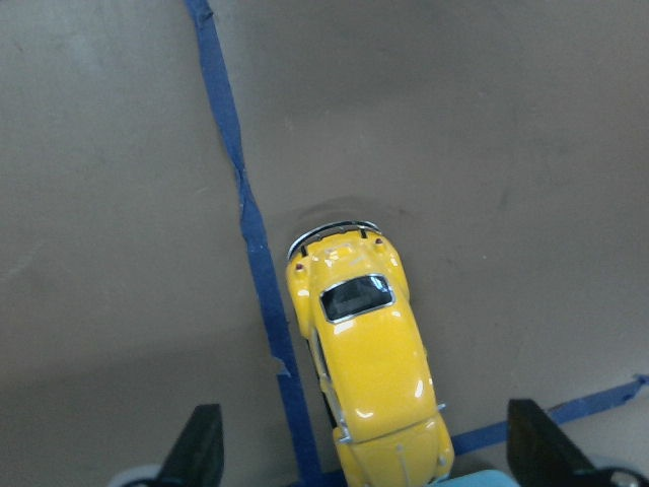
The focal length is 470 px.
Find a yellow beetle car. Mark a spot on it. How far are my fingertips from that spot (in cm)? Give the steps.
Where the fingertips would meet: pixel (361, 413), depth ≈ 16.0 cm
Yellow beetle car: pixel (346, 278), depth ≈ 18.3 cm
Forward = object depth - fingertip depth = 18.3 - 16.0 = 2.3 cm
Right of the fingertips ≈ -0.4 cm
Down from the fingertips ≈ -4.4 cm
Straight-line distance = √(forward² + right² + down²) = √(2.3² + (-0.4)² + (-4.4)²) = 5.0 cm
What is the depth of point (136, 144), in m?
0.20
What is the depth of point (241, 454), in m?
0.21
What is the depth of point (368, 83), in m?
0.20
